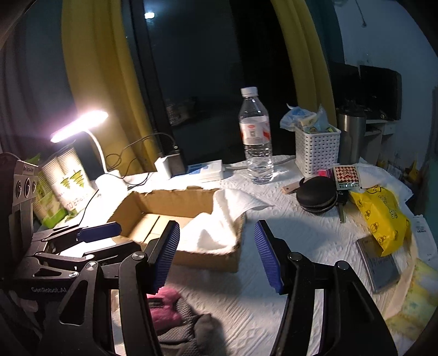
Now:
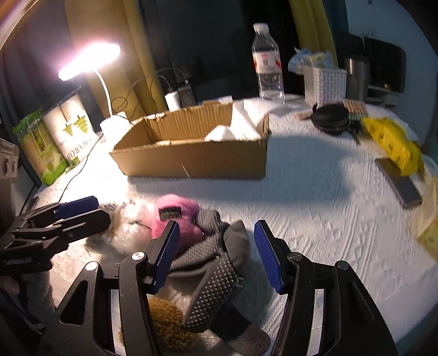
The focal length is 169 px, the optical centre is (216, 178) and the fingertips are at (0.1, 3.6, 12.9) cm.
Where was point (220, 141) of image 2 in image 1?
[192, 252]
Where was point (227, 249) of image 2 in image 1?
[195, 336]
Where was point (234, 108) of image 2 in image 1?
[215, 199]
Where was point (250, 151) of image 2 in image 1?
[219, 259]
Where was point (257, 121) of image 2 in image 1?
[235, 217]
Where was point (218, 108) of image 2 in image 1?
[201, 193]
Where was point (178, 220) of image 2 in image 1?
[160, 310]
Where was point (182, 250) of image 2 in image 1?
[163, 330]
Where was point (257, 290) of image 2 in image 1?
out of view
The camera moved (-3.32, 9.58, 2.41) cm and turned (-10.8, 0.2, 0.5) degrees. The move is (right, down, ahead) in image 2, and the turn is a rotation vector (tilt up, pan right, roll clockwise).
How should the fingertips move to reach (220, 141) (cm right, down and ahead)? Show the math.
In image 1: (192, 252)
Lens distortion: too large to triangulate
Estimated depth: about 18.5 cm
Right of the camera = (x - centre x) * depth / focal length = (220 - 216) * 18.5 / 169 = 0.4 cm
Down from the camera = (y - centre y) * depth / focal length = (141 - 178) * 18.5 / 169 = -4.1 cm
From the fingertips = (right, down, depth) - fingertips = (0.4, -4.1, 18.5) - (0.1, 3.6, 12.9) = (0.3, -7.7, 5.6) cm
Would the fingertips close on that exact spot? no
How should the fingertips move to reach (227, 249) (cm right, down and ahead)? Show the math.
In image 1: (195, 336)
Lens distortion: too large to triangulate
Estimated depth: about 14.1 cm
Right of the camera: about 0.9 cm
Down from the camera: about 6.3 cm
From the fingertips = (right, down, depth) - fingertips = (0.9, 6.3, 14.1) - (0.1, 3.6, 12.9) = (0.8, 2.7, 1.2) cm
Would the fingertips close on that exact spot? no
